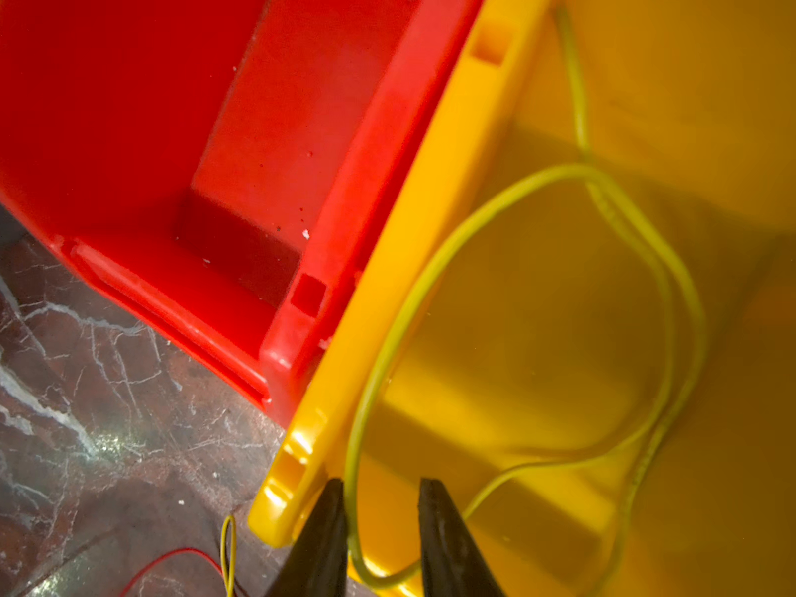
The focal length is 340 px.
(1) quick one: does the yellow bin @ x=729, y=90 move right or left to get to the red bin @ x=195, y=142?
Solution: Left
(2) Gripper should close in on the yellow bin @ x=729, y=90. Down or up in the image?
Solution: Up
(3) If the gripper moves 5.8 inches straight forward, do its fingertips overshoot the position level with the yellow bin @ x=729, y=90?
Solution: Yes
